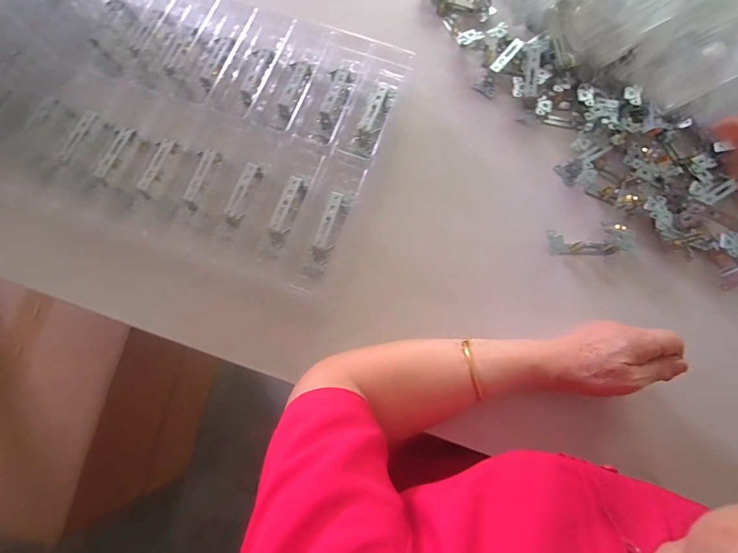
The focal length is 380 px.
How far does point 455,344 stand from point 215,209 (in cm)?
30.6

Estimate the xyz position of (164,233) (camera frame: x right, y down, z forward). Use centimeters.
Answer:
(-23.4, -4.9, 43.2)

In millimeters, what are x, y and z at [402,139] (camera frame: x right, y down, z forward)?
(43, -176, 485)

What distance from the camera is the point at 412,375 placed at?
1.158ft

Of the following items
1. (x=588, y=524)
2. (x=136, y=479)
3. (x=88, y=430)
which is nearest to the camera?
(x=588, y=524)

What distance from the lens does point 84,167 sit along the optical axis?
43.9 cm

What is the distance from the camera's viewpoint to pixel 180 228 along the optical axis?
0.433m

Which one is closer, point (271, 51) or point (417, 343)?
point (417, 343)

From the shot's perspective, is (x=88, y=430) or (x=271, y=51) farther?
(x=88, y=430)

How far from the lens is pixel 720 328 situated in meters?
0.471

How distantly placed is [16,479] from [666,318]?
1.008m

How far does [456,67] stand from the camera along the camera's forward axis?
542mm

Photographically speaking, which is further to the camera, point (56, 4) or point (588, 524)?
point (56, 4)

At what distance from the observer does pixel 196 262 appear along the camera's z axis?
0.430 m

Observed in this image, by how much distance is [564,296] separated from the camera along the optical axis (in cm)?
46.4

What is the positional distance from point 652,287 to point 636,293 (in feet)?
0.080

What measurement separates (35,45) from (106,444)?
0.653 metres

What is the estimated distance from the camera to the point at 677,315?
1.575 ft

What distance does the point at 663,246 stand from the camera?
1.516 ft

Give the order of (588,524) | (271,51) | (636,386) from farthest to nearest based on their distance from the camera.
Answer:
(271,51), (636,386), (588,524)

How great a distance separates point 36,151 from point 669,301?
795 mm

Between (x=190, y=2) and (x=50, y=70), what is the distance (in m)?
0.198

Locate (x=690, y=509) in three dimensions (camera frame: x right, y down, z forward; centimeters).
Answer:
(23.2, 16.8, 27.2)
